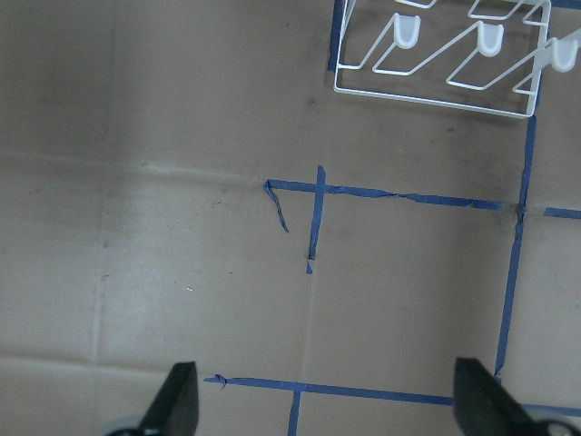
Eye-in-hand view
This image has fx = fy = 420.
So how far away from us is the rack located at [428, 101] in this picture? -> 48.4 centimeters.
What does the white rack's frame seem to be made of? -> Coated metal wire
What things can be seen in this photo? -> White wire rack, blue tape strips, tiled surface, dark gripper fingers
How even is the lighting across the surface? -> The lighting is uneven, with the upper left noticeably darker than the lower part of the surface.
